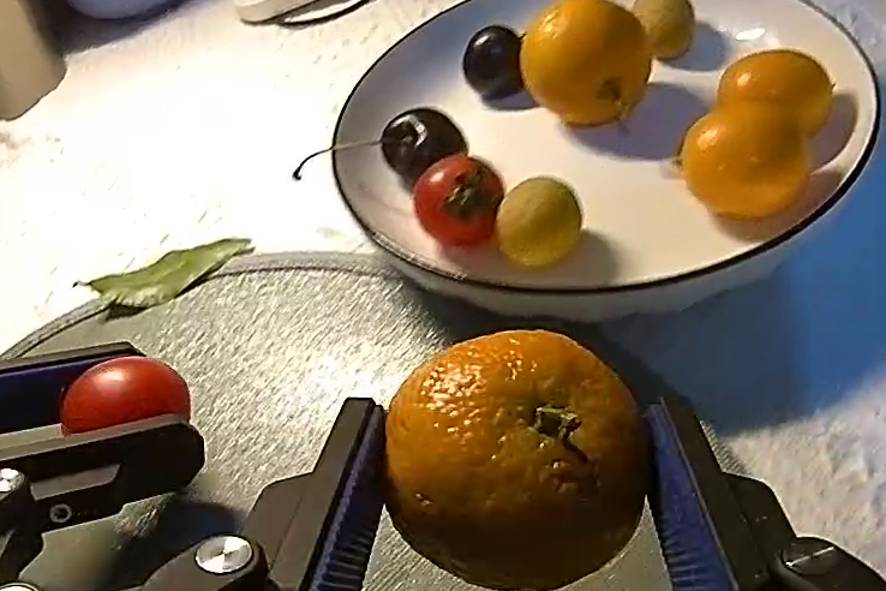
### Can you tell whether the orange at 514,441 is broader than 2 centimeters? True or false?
true

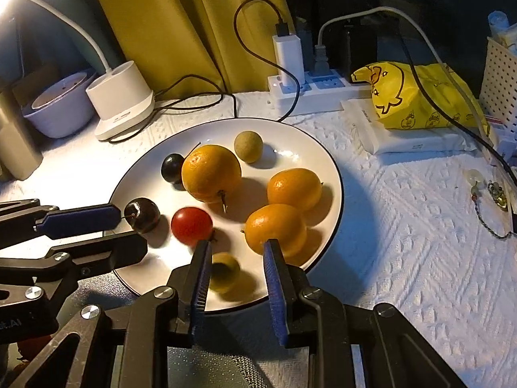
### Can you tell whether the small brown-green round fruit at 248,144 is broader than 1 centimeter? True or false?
true

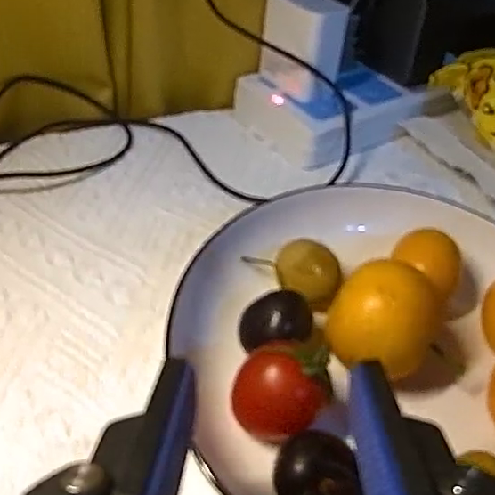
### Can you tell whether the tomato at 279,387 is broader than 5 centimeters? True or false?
false

